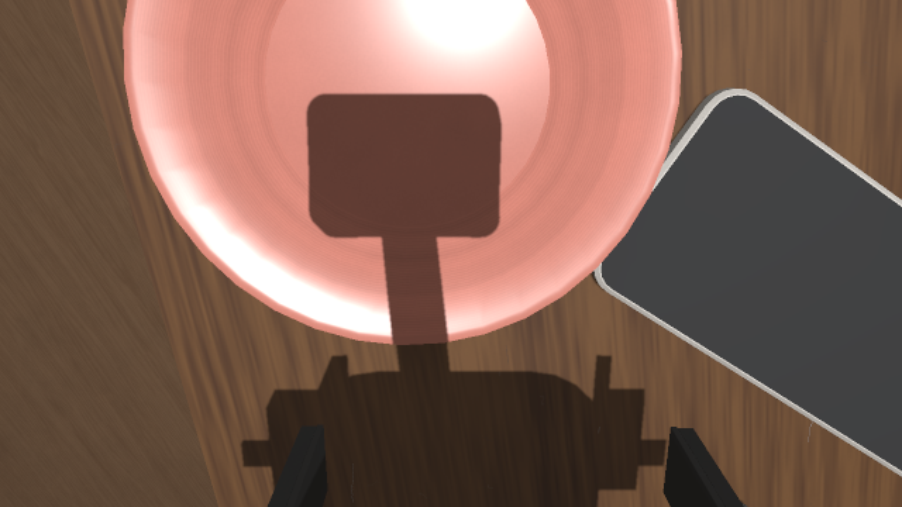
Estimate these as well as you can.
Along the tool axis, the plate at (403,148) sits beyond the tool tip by 7.1 cm.
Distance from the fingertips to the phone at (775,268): 12.3 cm.
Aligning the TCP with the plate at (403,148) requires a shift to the left.
